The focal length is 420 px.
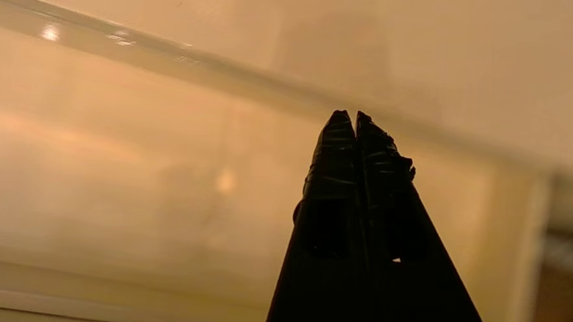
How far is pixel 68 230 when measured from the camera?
0.346 metres

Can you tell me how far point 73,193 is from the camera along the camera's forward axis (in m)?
0.347

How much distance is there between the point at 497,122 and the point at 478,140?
23mm

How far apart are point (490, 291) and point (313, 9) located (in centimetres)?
32.3

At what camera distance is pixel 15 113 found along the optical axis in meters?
0.340

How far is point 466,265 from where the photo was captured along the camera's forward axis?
433mm

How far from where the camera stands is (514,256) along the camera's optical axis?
38.9 centimetres

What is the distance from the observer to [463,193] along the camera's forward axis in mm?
433

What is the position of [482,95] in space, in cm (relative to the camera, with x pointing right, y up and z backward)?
(14.5, 4.8, -29.8)

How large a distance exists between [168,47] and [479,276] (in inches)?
14.55

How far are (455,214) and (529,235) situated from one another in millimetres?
75

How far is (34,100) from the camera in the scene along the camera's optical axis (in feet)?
1.125

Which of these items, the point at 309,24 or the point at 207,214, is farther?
the point at 207,214

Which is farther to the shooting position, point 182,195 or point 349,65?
point 182,195

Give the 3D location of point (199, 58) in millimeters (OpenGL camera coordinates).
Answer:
(-51, 62, -255)

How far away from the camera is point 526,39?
0.312 m

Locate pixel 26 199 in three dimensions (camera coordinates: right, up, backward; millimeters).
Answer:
(-201, -30, -339)

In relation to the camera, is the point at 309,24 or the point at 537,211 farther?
the point at 537,211

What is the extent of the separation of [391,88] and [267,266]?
19.7 centimetres

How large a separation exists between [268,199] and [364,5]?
0.624ft

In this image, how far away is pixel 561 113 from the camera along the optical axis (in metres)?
0.317
